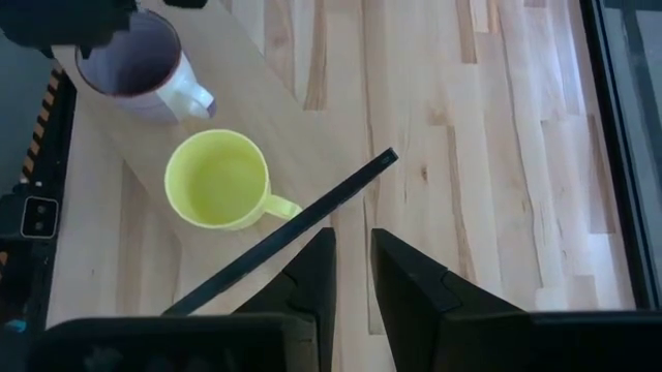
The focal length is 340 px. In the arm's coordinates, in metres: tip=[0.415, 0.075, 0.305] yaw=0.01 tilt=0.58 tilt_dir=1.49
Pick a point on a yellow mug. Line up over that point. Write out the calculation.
Yellow mug: pixel (221, 197)
Where the gripper would land: (323, 254)
Offset right in the image ≈ -0.112 m
Offset up in the image ≈ 0.058 m
Image right, in the arm's axes = (cos(yaw), sin(yaw)) = (cos(0.01), sin(0.01)) = (1.000, 0.010)
Image up, in the arm's axes = (-sin(yaw), cos(yaw)) = (-0.010, 1.000)
Move = offset right * image right + offset up * image up = -0.112 * (1.000, 0.010) + 0.058 * (-0.010, 1.000) = (-0.113, 0.057) m
New position = tip + move = (0.415, 0.075) + (-0.113, 0.057) = (0.302, 0.132) m
Distance to move = sqrt((-0.113)^2 + 0.057^2) = 0.127 m
Lined up already (within 0.02 m)? 0.127 >= 0.02, so no
